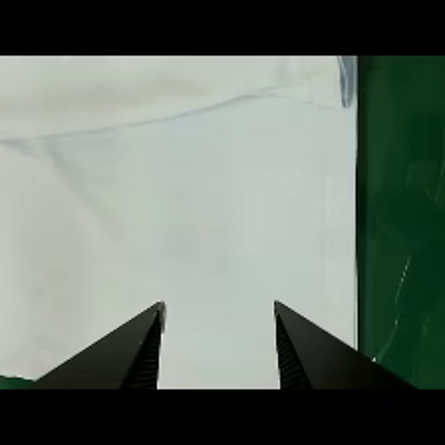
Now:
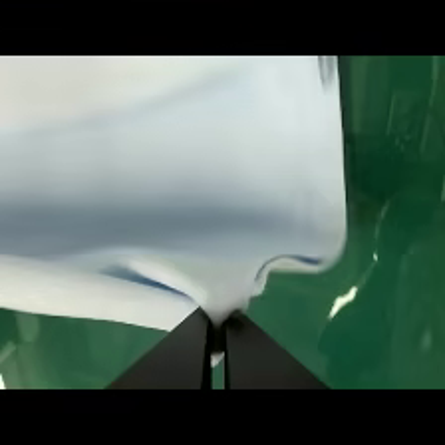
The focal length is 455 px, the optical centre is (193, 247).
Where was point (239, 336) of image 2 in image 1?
on the gripper
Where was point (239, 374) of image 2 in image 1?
on the gripper
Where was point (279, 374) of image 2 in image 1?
on the gripper
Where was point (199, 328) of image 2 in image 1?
on the gripper
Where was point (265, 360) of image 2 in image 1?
on the gripper
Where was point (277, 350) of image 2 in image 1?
on the gripper
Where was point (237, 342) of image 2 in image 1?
on the gripper
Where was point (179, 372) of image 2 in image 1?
on the gripper
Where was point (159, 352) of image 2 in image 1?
on the gripper
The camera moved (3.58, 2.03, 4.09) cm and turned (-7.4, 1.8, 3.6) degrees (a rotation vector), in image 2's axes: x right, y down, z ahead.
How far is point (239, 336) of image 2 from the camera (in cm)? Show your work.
Same point in image 1: it moves with the camera, so can't triangulate
Depth by eye ≈ 13.6 cm
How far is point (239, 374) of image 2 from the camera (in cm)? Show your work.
Same point in image 1: it moves with the camera, so can't triangulate
Depth by eye ≈ 11.7 cm
